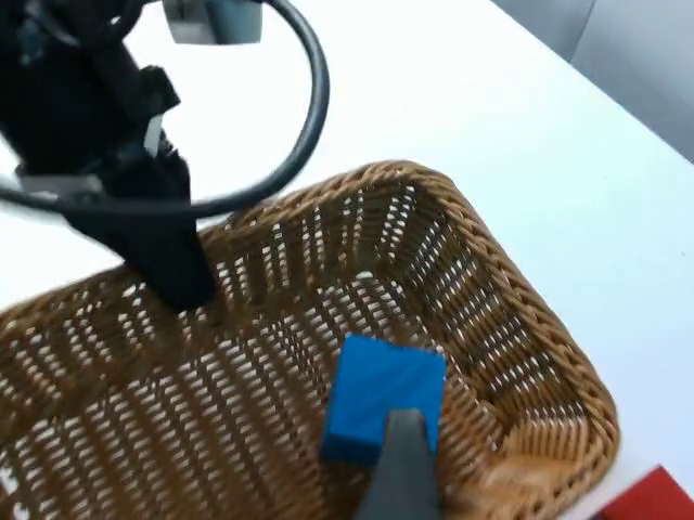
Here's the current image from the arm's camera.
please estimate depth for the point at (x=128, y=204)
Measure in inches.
10.0 in
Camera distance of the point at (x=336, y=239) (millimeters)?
434 mm
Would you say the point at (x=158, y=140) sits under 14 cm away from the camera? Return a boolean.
false
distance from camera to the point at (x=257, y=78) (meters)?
0.613 m
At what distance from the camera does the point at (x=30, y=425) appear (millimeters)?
384 mm
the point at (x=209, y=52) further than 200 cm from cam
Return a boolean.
false
